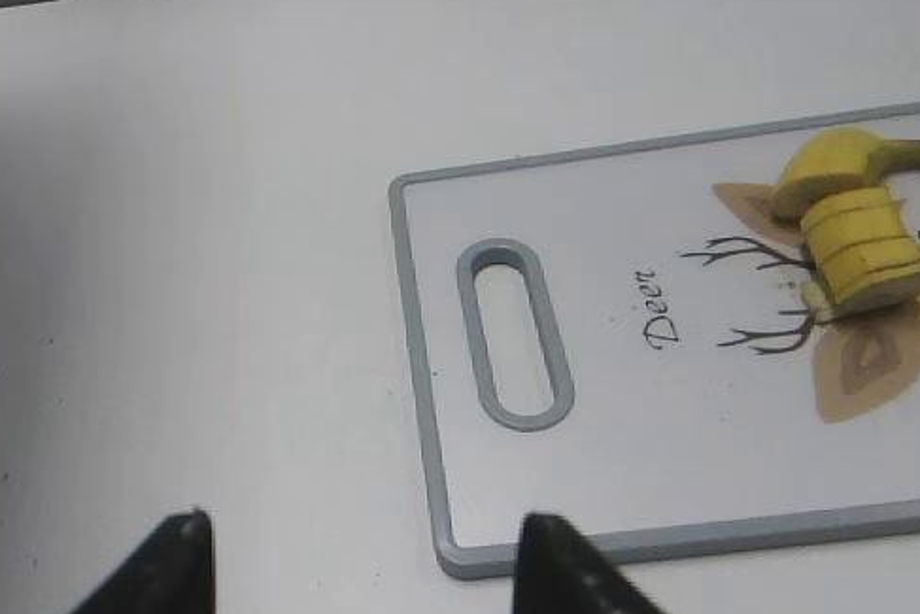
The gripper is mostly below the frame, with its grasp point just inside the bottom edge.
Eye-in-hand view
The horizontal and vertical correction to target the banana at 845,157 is 22 cm right and 0 cm up.
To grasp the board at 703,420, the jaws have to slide right.
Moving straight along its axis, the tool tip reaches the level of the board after 24 cm.
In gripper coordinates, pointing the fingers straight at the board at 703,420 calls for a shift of 14 cm right and 9 cm down.
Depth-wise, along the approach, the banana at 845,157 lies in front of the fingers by 32 cm.
